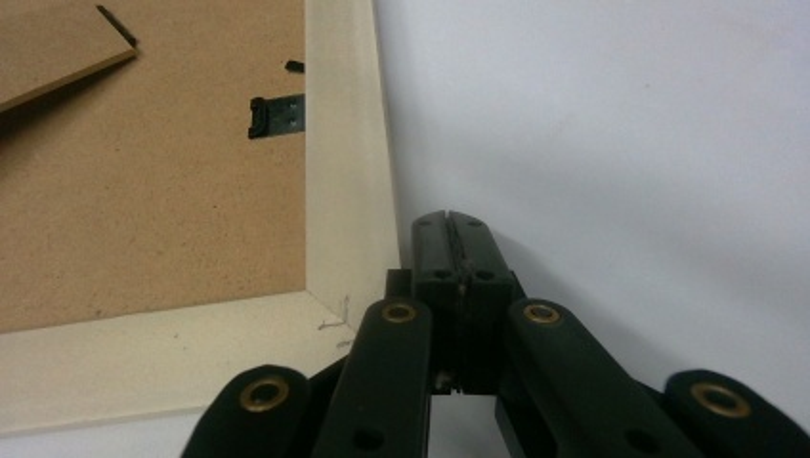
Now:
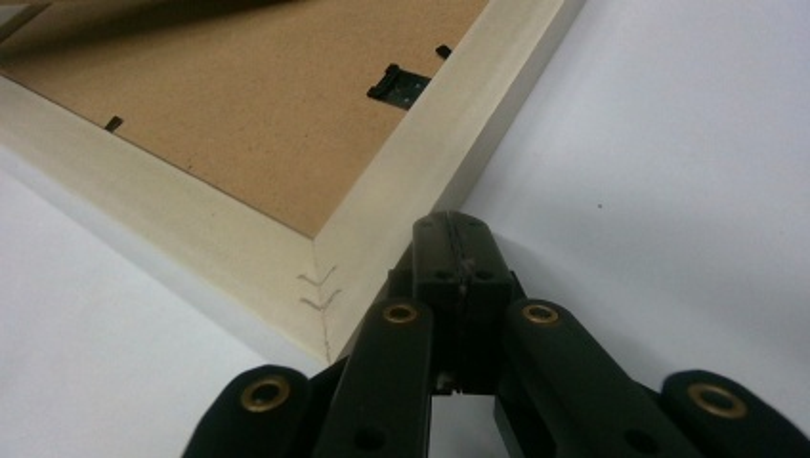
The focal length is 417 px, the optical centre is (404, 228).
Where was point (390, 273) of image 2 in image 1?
on the gripper
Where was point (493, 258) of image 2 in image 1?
on the gripper
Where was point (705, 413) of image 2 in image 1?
on the gripper
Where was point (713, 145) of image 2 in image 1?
hidden
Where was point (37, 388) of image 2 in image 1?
out of view
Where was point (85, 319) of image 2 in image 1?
out of view
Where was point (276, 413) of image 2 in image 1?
on the gripper
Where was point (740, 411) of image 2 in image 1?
on the gripper
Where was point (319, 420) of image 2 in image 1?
on the gripper
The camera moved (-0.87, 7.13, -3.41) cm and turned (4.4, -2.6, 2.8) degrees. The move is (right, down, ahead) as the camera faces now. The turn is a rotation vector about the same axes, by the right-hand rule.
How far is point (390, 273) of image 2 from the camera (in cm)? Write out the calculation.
Match in image 1: it moves with the camera, so can't triangulate
Depth ≈ 9.1 cm
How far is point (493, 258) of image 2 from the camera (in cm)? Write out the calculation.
Match in image 1: it moves with the camera, so can't triangulate
Depth ≈ 8.1 cm
